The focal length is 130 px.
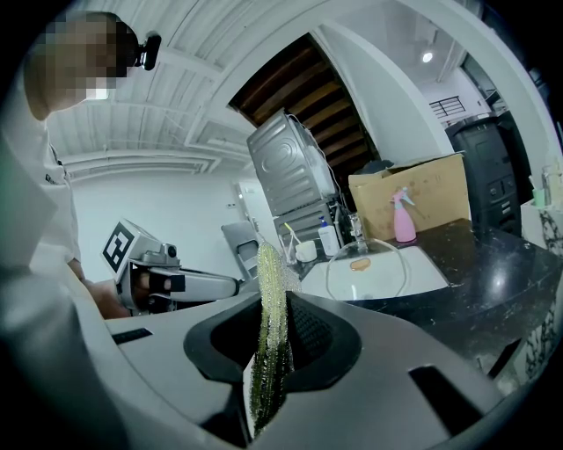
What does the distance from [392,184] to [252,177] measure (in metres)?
3.339

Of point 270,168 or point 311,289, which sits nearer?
point 311,289

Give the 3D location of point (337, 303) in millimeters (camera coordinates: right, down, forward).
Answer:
(38, 53, 77)

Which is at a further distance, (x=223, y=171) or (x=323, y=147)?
(x=223, y=171)

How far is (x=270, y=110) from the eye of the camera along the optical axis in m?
1.435

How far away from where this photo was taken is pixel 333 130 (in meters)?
1.702

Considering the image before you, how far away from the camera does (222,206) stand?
2416mm

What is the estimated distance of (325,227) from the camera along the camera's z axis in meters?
0.620

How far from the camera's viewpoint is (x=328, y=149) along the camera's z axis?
203.9 cm

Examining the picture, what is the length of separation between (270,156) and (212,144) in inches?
55.22

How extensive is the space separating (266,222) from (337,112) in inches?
103.19

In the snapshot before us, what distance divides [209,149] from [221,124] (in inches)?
18.79

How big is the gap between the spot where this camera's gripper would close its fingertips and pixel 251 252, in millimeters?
2340

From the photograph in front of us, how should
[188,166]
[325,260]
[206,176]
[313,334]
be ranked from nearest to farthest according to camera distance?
[313,334] < [325,260] < [188,166] < [206,176]

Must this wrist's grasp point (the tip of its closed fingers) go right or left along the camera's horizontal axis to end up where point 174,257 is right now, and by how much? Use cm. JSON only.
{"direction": "left", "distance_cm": 16.7}

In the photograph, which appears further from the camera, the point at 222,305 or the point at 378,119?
the point at 378,119

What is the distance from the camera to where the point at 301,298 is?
0.288 feet

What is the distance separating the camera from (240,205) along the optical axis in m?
2.791

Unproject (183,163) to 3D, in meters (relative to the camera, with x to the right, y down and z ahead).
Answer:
(-1.660, -1.035, 1.862)

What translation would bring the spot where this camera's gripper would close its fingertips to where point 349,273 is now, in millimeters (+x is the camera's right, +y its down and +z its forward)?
(282, 144, 368)

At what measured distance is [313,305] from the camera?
77 mm

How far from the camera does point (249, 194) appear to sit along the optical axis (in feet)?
9.911

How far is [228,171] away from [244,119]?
136.6cm

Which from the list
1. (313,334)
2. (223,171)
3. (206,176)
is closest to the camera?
(313,334)

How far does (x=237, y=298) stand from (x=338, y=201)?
1127 millimetres

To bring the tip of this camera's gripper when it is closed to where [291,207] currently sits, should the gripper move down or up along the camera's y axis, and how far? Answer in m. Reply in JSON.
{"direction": "up", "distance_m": 0.185}

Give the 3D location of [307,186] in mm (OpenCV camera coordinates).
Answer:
(202, -280, 958)
